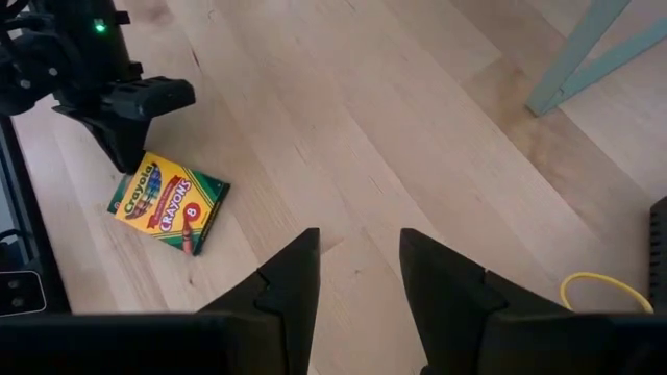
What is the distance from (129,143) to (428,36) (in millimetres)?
298

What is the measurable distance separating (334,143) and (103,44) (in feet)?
0.66

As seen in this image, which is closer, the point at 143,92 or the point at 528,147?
the point at 143,92

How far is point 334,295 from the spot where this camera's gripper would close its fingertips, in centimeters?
18.3

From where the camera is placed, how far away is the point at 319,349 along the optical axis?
0.884 ft

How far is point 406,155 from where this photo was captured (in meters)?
0.29

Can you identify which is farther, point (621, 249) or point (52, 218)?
point (52, 218)

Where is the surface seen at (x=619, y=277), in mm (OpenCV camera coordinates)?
(206, 66, 240)

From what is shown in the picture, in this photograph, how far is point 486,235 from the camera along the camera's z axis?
0.27m

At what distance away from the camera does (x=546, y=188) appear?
26.4 cm

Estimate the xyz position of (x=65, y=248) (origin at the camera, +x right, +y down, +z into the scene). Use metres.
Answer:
(-0.275, 0.064, 0.345)

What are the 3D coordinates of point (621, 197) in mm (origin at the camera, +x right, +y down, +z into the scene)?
(218, 8, 251)

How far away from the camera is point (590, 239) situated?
0.25 meters

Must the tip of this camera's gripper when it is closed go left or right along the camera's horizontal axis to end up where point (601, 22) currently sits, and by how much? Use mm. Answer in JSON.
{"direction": "right", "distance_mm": 132}

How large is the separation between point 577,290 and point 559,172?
0.292ft

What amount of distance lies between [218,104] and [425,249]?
1.021 ft

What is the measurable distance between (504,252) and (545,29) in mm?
200

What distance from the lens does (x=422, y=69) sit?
0.31 m

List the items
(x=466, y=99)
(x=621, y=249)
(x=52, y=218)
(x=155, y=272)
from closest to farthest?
(x=621, y=249) < (x=466, y=99) < (x=155, y=272) < (x=52, y=218)

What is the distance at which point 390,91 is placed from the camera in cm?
31.1

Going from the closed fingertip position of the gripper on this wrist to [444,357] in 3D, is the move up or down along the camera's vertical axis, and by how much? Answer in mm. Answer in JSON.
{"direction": "down", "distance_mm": 20}

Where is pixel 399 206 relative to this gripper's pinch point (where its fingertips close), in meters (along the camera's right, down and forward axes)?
(0.046, -0.001, 0.174)

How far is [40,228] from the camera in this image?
357mm

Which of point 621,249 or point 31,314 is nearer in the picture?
point 621,249

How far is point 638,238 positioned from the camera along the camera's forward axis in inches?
9.58

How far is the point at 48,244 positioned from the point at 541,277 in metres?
0.47

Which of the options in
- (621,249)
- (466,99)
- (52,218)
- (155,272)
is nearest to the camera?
(621,249)
